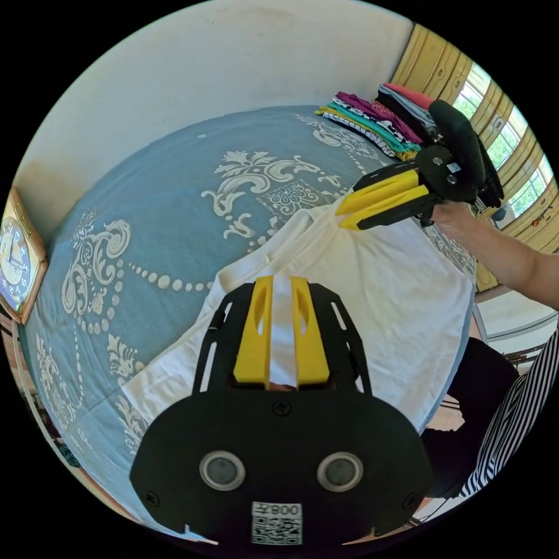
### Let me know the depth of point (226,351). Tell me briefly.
Somewhere near 7 cm.

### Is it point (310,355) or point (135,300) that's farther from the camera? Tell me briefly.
Point (135,300) is more distant.

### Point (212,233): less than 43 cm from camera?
Yes.

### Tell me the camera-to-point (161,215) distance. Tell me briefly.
That's 21 cm.

